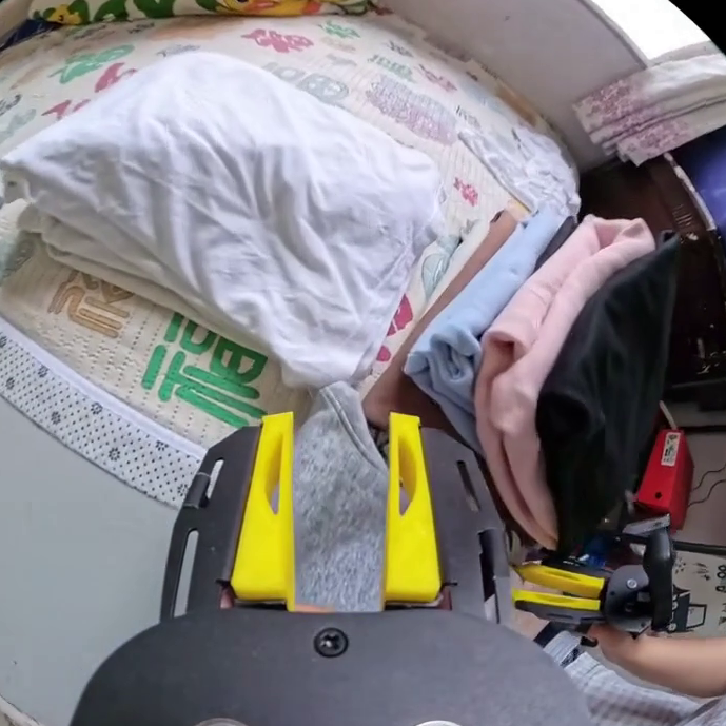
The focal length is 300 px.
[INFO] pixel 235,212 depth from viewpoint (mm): 171
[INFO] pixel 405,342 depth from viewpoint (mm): 224
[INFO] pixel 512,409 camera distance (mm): 162
